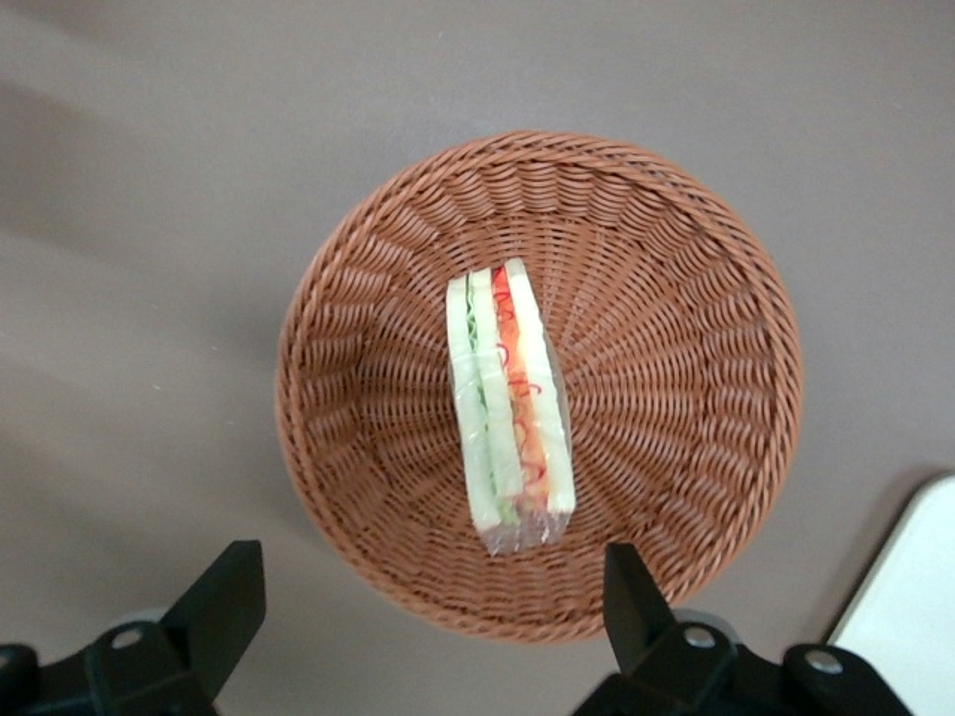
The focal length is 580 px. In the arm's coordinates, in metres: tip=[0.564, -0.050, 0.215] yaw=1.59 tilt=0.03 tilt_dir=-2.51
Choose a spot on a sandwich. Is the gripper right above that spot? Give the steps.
Sandwich: at (508, 410)
Where the gripper would land: (458, 441)
Gap right in the picture: about 0.023 m
Gap up in the picture: about 0.014 m
Picture right, in the arm's axes = (cos(yaw), sin(yaw)) = (cos(1.59), sin(1.59)) = (-0.019, 1.000)
Picture up, in the arm's axes = (-sin(yaw), cos(yaw)) = (-1.000, -0.019)
Move = gap right * picture right + gap up * picture up = 0.023 * (-0.019, 1.000) + 0.014 * (-1.000, -0.019) = (-0.014, 0.023) m
New position = tip + move = (0.564, -0.050) + (-0.014, 0.023) = (0.550, -0.027) m
Distance to move = sqrt((-0.014)^2 + 0.023^2) = 0.027 m
Lined up (within 0.02 m)? 0.027 >= 0.02, so no
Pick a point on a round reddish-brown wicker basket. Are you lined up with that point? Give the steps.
Round reddish-brown wicker basket: at (672, 373)
Where the gripper would land: (458, 441)
Gap right in the picture: about 0.128 m
Gap up in the picture: about 0.018 m
Picture right, in the arm's axes = (cos(yaw), sin(yaw)) = (cos(1.59), sin(1.59)) = (-0.019, 1.000)
Picture up, in the arm's axes = (-sin(yaw), cos(yaw)) = (-1.000, -0.019)
Move = gap right * picture right + gap up * picture up = 0.128 * (-0.019, 1.000) + 0.018 * (-1.000, -0.019) = (-0.020, 0.128) m
New position = tip + move = (0.564, -0.050) + (-0.020, 0.128) = (0.544, 0.078) m
Distance to move = sqrt((-0.020)^2 + 0.128^2) = 0.130 m
Lined up (within 0.02 m)? 0.130 >= 0.02, so no
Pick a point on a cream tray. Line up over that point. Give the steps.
Cream tray: at (910, 597)
Where the gripper would land: (458, 441)
Gap right in the picture: about 0.303 m
Gap up in the picture: about -0.142 m
Picture right, in the arm's axes = (cos(yaw), sin(yaw)) = (cos(1.59), sin(1.59)) = (-0.019, 1.000)
Picture up, in the arm's axes = (-sin(yaw), cos(yaw)) = (-1.000, -0.019)
Move = gap right * picture right + gap up * picture up = 0.303 * (-0.019, 1.000) + (-0.142) * (-1.000, -0.019) = (0.136, 0.306) m
New position = tip + move = (0.564, -0.050) + (0.136, 0.306) = (0.700, 0.256) m
Distance to move = sqrt(0.136^2 + 0.306^2) = 0.335 m
Lined up already (within 0.02 m)? 0.335 >= 0.02, so no
